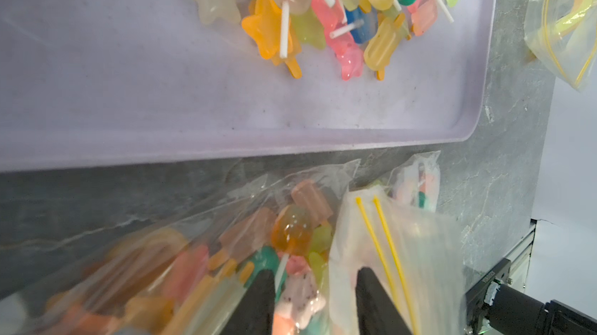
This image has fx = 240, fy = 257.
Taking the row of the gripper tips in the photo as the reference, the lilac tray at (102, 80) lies above it.
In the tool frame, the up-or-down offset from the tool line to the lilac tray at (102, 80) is 7.2 centimeters up.
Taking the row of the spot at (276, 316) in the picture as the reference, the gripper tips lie above it.
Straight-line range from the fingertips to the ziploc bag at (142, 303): 5.9 centimeters.
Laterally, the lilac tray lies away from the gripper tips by 6.5 centimeters to the left.
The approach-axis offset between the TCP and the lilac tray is 1.3 centimeters.
